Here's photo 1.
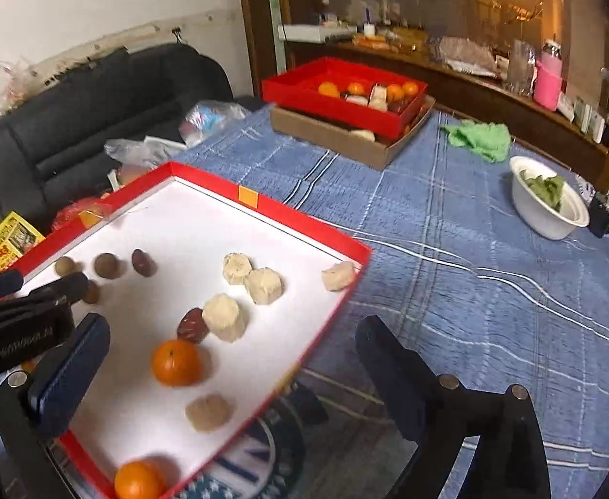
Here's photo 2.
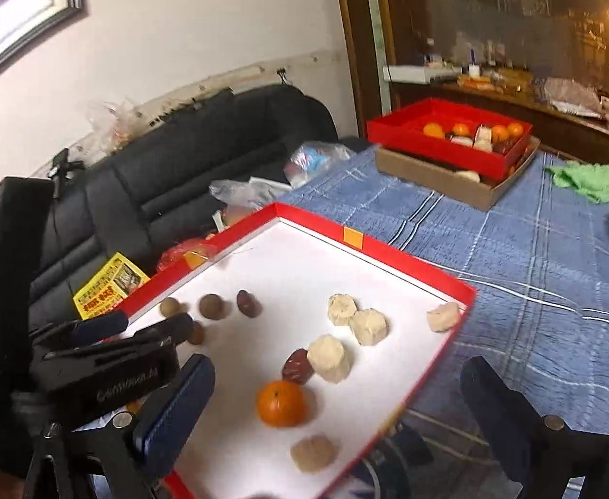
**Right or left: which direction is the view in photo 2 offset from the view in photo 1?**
left

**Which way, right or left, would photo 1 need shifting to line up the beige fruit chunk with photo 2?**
right

